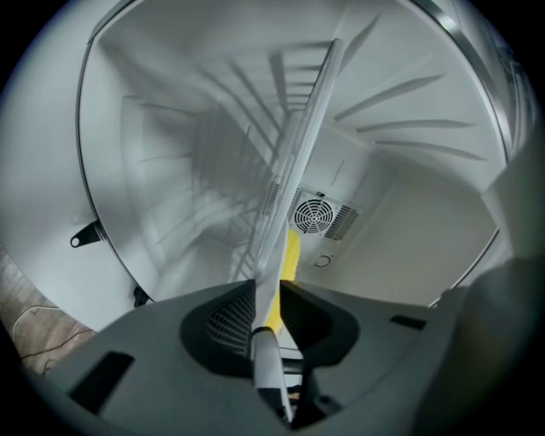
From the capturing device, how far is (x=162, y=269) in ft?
0.634

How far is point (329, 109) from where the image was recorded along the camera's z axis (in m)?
0.128

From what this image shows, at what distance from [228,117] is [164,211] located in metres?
0.195

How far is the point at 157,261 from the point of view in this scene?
181 mm

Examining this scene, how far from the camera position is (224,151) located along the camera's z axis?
21.5cm

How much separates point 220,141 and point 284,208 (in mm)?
217

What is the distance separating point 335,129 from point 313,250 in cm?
27.4

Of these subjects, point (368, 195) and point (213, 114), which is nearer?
point (213, 114)

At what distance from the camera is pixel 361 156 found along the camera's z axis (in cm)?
19.4

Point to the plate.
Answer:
(293,169)

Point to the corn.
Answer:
[291, 255]

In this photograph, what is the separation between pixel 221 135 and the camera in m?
0.200

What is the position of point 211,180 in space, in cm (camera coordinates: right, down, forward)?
(-13.0, -8.1, 24.7)

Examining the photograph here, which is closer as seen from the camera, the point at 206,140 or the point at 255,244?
the point at 206,140

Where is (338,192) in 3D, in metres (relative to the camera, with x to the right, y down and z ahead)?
(0.127, -0.051, 0.236)

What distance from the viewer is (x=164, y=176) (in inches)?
6.23

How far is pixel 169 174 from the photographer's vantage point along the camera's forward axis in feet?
0.545

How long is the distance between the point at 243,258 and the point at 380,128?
14.44 inches

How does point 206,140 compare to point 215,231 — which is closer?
point 206,140
